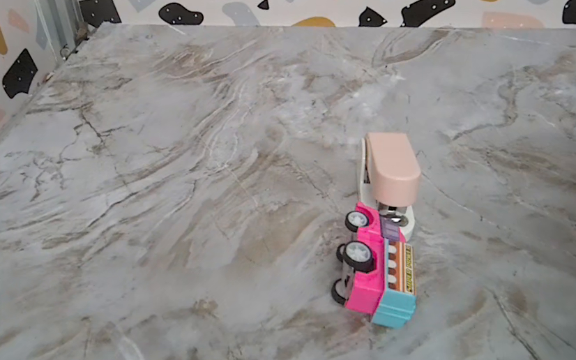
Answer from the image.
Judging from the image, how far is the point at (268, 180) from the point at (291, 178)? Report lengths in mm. ~15 mm
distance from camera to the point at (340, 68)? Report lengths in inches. ~15.9 in
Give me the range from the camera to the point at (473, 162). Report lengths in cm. ~31.7 cm
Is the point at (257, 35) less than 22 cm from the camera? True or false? false
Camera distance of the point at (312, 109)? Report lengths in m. ~0.359 m
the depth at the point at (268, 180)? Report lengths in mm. ~301 mm
